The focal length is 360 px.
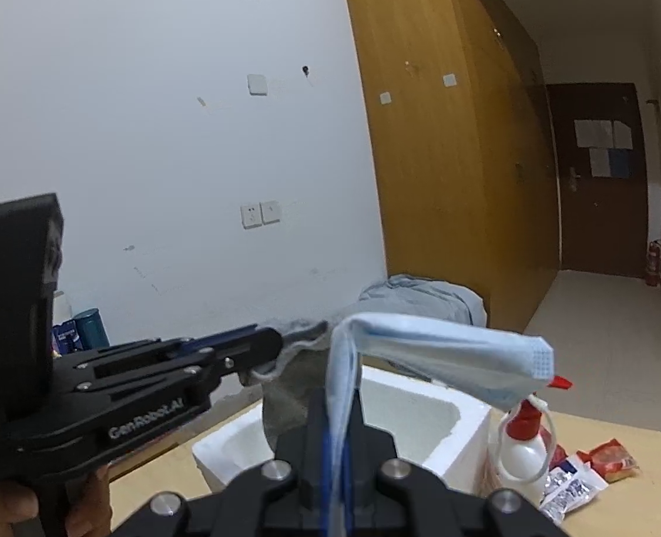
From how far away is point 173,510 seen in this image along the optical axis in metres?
0.059

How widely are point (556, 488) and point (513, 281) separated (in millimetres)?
1831

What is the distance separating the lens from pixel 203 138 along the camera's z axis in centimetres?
116.0

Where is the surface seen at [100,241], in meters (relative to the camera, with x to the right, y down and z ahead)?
(-0.692, -0.098, 0.925)

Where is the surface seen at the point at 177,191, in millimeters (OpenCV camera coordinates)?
(-505, -264, 1106)

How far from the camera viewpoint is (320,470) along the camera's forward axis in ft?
0.248

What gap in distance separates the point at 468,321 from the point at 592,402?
0.826m

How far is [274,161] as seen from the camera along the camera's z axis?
54.59 inches

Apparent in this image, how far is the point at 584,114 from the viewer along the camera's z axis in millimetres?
2820

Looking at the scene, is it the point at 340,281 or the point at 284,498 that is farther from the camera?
the point at 340,281

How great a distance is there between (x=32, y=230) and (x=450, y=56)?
5.731ft

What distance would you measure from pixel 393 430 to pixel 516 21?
3.459 m

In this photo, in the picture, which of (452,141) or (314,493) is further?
(452,141)

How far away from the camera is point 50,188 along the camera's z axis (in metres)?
0.797

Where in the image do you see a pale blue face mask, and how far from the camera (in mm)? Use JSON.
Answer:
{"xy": [439, 347], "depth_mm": 105}

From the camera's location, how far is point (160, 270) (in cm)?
107.5

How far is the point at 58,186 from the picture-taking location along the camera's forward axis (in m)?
0.815

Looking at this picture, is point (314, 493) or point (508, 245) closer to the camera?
point (314, 493)
